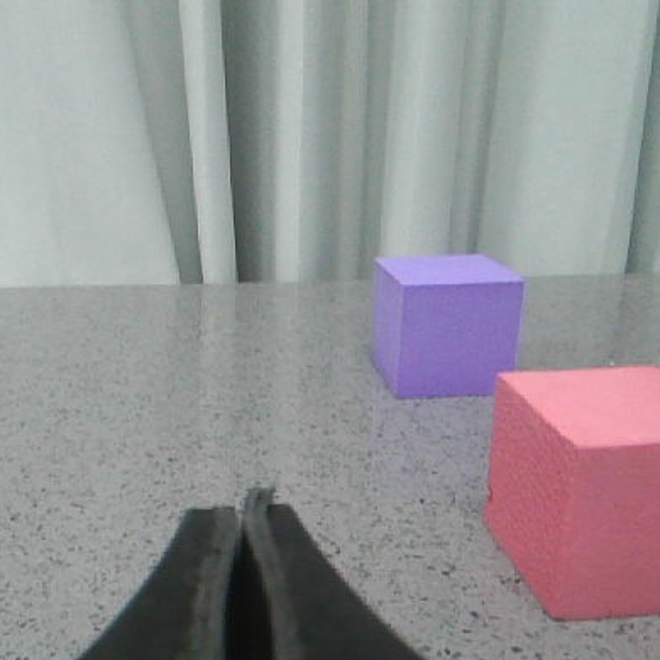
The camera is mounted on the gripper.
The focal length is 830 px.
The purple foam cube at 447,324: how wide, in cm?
about 7.8 centimetres
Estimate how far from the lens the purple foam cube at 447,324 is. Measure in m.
about 0.412 metres
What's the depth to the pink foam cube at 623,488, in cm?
about 24.1 centimetres
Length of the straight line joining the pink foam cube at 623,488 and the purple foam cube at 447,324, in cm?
about 18.1 centimetres
